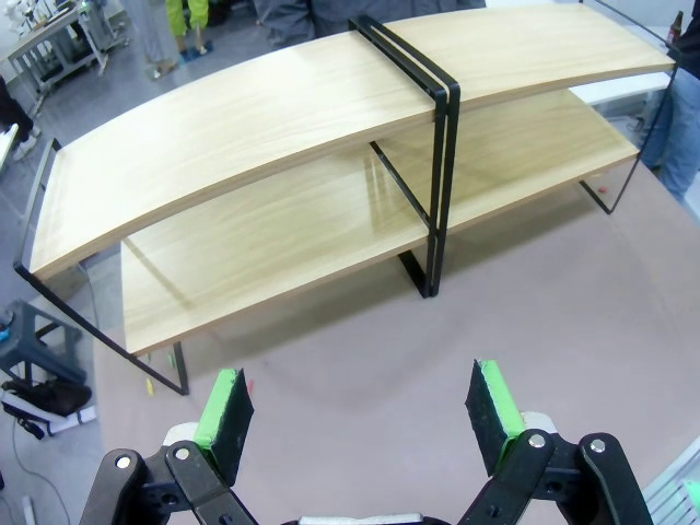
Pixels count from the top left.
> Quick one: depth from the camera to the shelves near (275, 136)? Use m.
Looks like 0.324 m.
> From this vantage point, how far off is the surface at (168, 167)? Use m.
Close to 0.323 m.
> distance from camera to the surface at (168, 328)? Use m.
Its depth is about 0.441 m.
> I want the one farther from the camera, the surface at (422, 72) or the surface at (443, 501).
The surface at (443, 501) is more distant.
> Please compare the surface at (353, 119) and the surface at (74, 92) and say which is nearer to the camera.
It's the surface at (353, 119).
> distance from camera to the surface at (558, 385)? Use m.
Depth: 0.502 m.
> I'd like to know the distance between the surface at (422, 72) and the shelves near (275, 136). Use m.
About 0.145 m apart.
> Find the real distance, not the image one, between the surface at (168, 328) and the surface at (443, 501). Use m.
About 0.410 m apart.
